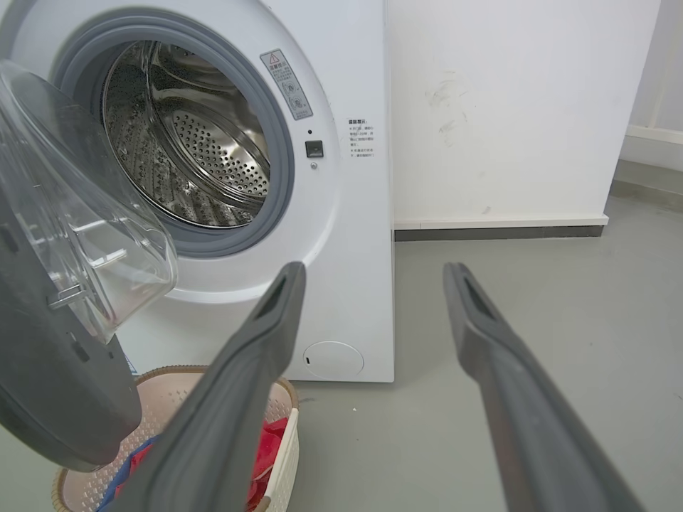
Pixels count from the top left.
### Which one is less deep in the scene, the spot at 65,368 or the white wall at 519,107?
the spot at 65,368

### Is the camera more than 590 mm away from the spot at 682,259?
yep

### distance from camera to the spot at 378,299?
569 mm

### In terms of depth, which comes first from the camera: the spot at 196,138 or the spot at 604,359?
the spot at 604,359

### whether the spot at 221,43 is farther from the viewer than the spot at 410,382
nope

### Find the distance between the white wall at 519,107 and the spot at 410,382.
775 mm

